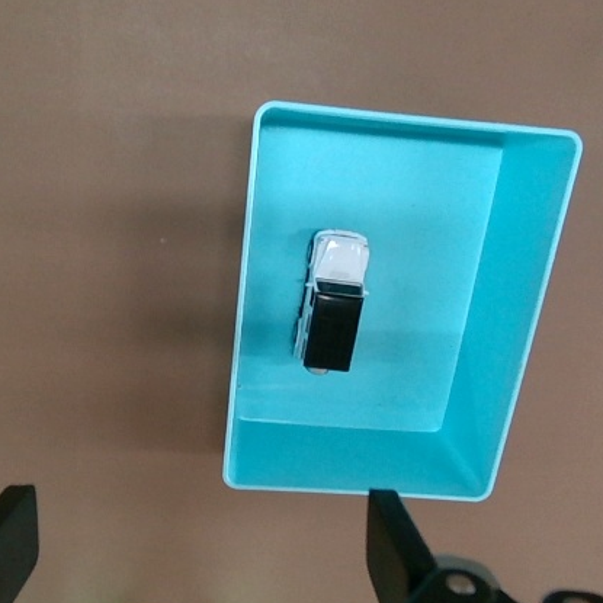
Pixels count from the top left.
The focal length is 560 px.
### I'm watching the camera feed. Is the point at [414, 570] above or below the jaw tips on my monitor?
below

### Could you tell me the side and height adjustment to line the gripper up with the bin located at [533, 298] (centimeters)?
24.4 cm to the right / 2.7 cm up

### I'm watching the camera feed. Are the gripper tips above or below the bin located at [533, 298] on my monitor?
below

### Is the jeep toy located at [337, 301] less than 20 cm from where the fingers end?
no

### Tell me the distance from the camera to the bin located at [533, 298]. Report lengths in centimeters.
44.5 cm

